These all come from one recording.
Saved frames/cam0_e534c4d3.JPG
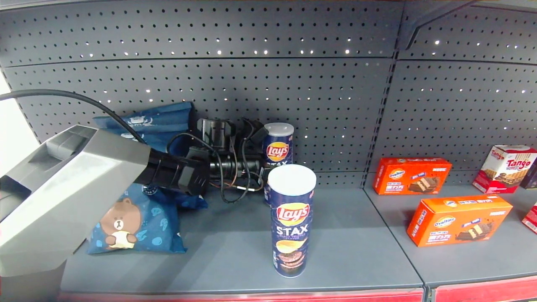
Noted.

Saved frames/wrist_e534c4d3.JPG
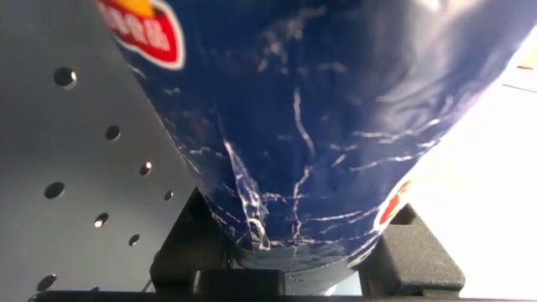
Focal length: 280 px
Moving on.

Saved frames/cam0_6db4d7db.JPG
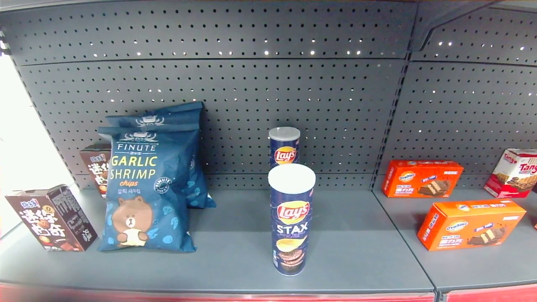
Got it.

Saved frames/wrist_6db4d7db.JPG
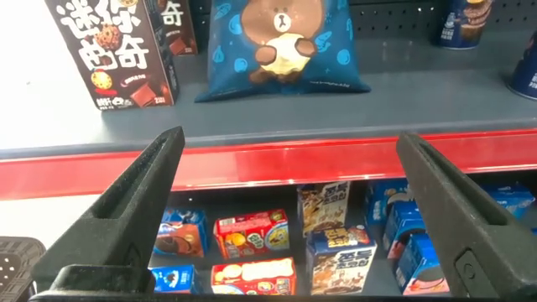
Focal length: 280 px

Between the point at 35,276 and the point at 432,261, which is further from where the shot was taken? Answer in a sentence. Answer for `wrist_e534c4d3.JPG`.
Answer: Ranking the point at 432,261 and the point at 35,276 by depth, the farther comes out as the point at 35,276.
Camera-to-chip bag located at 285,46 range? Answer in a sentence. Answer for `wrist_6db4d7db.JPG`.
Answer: By my estimate, the chip bag located at 285,46 is 27.9 centimeters from the camera.
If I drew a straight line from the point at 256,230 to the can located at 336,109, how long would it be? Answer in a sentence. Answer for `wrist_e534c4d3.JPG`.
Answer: The distance separating the point at 256,230 and the can located at 336,109 is roughly 3.7 centimeters.
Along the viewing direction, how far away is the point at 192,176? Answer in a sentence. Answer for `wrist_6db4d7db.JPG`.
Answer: Looking through the camera, the point at 192,176 is about 27.0 centimeters away.
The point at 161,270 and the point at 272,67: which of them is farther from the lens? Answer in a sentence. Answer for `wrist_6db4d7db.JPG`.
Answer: As for the point at 161,270 and the point at 272,67, the farther away is the point at 161,270.
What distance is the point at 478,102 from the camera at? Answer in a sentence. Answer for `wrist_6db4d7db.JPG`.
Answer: Measured from the camera, the point at 478,102 is 30.5 centimeters away.
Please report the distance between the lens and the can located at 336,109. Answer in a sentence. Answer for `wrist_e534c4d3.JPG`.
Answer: From the lens, the can located at 336,109 is about 3.7 centimeters away.
